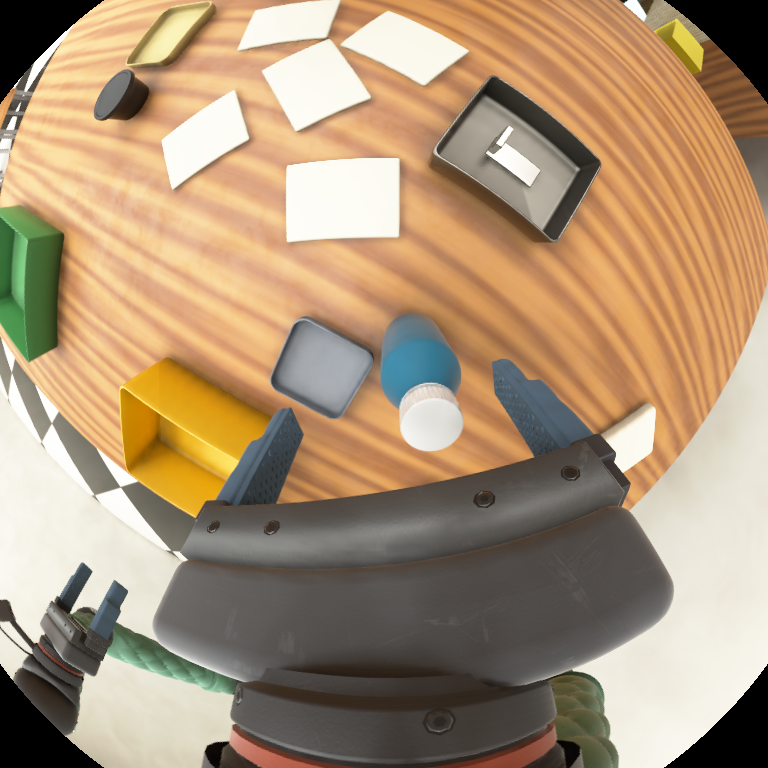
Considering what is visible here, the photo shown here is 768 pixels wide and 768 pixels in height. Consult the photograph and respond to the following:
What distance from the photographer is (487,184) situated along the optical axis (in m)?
0.237

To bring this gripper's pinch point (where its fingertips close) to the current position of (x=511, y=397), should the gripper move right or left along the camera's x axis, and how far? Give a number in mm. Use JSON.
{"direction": "right", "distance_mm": 52}

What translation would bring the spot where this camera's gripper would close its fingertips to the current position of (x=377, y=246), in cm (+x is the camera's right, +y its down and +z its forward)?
(-1.1, -15.2, 12.3)

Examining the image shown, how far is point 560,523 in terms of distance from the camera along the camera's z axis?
0.044m

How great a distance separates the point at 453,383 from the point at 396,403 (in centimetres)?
4.3

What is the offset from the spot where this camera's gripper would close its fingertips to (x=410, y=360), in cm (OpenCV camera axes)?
(1.4, -2.6, 4.7)

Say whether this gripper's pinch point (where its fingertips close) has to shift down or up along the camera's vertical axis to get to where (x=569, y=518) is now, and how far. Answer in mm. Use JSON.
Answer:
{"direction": "down", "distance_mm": 17}

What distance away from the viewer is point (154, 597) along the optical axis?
1.671 metres

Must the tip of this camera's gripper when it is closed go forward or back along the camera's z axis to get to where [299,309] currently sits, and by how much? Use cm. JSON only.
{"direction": "forward", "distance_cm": 15.3}

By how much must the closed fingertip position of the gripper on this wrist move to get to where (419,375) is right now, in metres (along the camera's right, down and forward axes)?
(0.019, -0.015, 0.036)

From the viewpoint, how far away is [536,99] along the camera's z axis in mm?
180

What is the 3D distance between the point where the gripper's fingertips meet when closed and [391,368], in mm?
61

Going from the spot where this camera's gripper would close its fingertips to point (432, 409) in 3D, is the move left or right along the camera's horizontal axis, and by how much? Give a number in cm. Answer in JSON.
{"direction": "right", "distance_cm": 2.3}

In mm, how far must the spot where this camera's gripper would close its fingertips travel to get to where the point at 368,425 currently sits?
224

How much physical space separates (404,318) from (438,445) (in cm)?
15.3

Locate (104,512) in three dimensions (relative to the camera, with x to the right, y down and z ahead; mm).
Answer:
(-3251, 1495, 1942)

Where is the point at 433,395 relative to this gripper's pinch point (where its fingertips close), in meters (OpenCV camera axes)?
(0.024, -0.003, 0.008)

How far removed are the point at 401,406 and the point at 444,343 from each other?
0.073m

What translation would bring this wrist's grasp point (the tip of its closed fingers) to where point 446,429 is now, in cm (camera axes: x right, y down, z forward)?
(3.3, 1.8, 1.3)

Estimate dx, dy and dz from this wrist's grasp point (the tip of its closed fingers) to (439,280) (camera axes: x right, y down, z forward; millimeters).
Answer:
(55, -120, 137)
